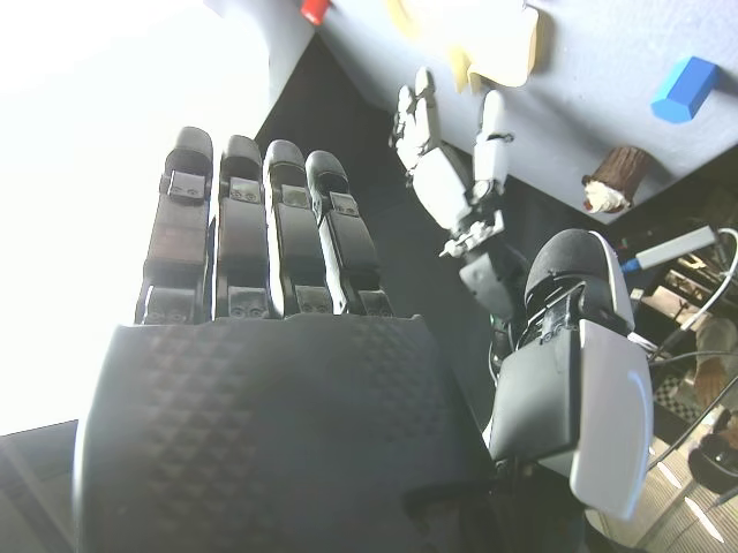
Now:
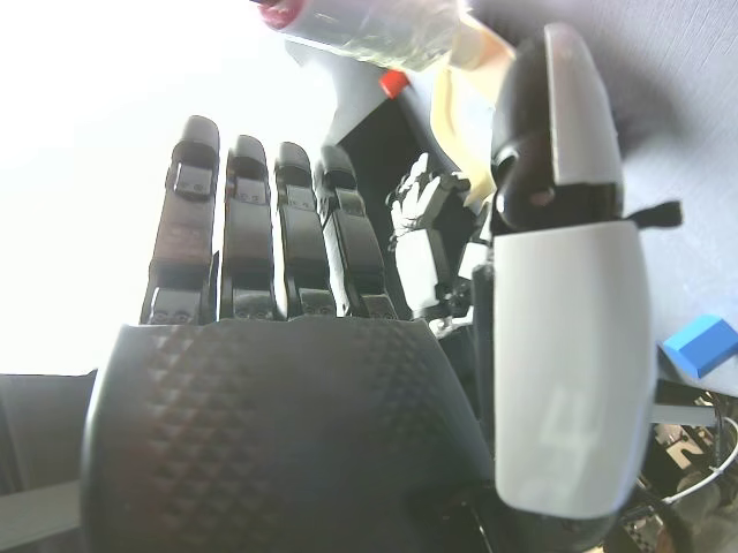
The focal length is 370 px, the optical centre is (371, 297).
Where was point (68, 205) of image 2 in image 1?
[40, 221]
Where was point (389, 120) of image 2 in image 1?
[319, 61]
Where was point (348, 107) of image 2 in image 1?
[280, 49]
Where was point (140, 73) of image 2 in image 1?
[70, 57]
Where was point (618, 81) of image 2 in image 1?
out of view
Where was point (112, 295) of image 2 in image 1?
[112, 309]
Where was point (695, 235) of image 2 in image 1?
out of view
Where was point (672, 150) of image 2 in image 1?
out of view
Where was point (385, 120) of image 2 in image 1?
[316, 62]
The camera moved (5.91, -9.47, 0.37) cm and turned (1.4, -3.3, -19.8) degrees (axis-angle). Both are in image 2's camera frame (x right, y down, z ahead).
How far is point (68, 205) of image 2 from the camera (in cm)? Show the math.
In image 1: (40, 221)
Lens distortion: too large to triangulate
Depth by eye ≈ 45.4 cm
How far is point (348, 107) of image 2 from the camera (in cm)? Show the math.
In image 1: (280, 49)
Lens distortion: too large to triangulate
Depth by eye ≈ 54.0 cm
